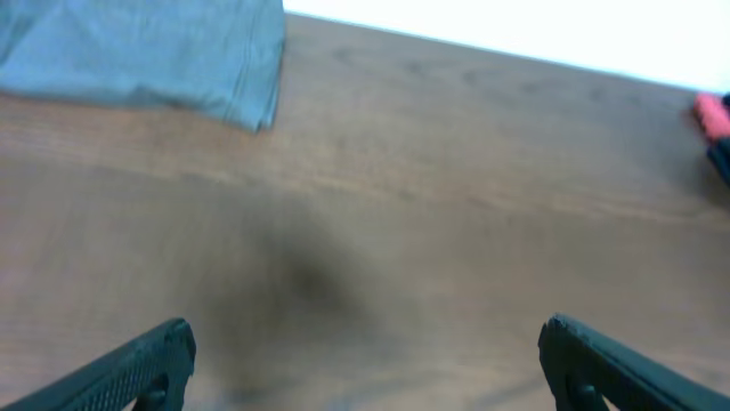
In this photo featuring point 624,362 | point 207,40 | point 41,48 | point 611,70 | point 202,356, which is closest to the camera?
point 624,362

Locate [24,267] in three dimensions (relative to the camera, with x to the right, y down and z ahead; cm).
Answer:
(-26.0, 4.6, 27.8)

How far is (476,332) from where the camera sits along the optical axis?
0.332 m

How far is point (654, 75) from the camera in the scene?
70.9cm

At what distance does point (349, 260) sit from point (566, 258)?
0.801 feet

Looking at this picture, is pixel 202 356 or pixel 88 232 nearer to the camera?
pixel 202 356

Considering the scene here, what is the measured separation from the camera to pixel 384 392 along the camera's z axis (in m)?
0.286

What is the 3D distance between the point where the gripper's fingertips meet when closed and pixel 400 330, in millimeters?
236

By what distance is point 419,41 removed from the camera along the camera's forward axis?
593 mm

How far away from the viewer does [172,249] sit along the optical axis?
312 millimetres

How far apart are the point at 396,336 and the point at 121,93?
14.15 inches

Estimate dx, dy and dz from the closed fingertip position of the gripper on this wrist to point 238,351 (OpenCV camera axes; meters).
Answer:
(-0.096, 0.076, 0.184)

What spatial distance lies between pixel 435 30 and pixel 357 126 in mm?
270

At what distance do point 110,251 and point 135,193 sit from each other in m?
0.059

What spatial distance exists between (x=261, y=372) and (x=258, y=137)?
9.48 inches

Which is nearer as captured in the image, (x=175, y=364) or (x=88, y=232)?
(x=175, y=364)

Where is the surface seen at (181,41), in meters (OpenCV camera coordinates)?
(-0.213, -0.189, 0.421)

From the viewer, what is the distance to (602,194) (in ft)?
1.591

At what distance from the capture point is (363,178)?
404mm

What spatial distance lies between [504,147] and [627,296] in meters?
0.222

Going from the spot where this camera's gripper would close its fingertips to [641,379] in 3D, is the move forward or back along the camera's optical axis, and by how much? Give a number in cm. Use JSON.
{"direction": "back", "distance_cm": 3.1}

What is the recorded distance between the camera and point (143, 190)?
33.7 cm

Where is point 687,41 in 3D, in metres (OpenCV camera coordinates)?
(0.569, -0.293, 0.653)

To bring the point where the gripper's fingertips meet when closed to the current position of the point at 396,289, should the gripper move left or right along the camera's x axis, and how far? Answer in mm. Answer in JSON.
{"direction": "right", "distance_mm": 27}

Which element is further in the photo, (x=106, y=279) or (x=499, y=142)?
(x=499, y=142)

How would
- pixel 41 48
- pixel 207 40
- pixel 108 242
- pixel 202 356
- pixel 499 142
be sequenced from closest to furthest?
1. pixel 202 356
2. pixel 108 242
3. pixel 41 48
4. pixel 207 40
5. pixel 499 142

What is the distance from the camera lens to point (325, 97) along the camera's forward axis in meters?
0.466
